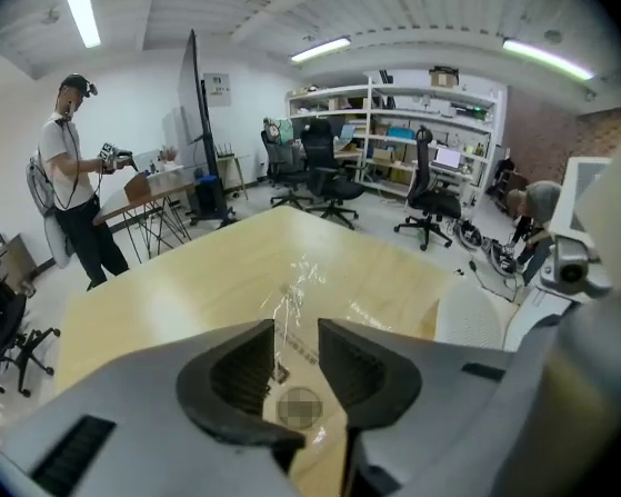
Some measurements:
What's the as-the-crow-flies distance from the point at (450,242) to the point at (292,327)?
A) 0.86 m
B) 2.27 m
C) 1.40 m
D) 3.67 m
B) 2.27 m
The point at (386,163) is less than 1 m from camera, true?
A) No
B) Yes
A) No
camera to the light wooden tabletop located at (177,284) distance pls
A) 0.11 m
B) 0.05 m
C) 0.23 m
D) 0.02 m
C) 0.23 m
Estimate the depth separation of the point at (402,133) relative to the point at (450,242).
A) 0.60 m
B) 1.04 m
C) 3.12 m
D) 1.80 m
A) 0.60 m
Is the point at (292,327) more distant from the camera than 0.34 m?
A) Yes
B) No
B) No
What distance is there between the point at (292,375) and the light wooden tabletop located at (177,284)?
A) 0.23 m
B) 0.44 m
C) 0.82 m
A) 0.23 m
In this image, which is closer: the point at (298,147) or the point at (292,375)?
A) the point at (298,147)
B) the point at (292,375)
B) the point at (292,375)
Say whether the point at (401,216) is located less than 5 m from the camera that shot this.
A) Yes
B) No
A) Yes
